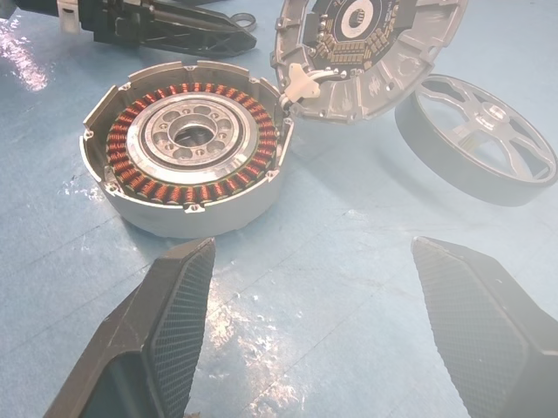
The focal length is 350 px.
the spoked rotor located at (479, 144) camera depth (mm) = 167
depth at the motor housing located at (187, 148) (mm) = 153
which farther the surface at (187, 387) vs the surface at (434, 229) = surface at (434, 229)
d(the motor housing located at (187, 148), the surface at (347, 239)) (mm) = 85
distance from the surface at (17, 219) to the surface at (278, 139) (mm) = 132
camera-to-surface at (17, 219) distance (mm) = 165
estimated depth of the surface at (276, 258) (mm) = 158
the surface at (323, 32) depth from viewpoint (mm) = 158
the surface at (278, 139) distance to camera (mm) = 171
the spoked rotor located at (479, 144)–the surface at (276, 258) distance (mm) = 113
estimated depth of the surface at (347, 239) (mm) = 165
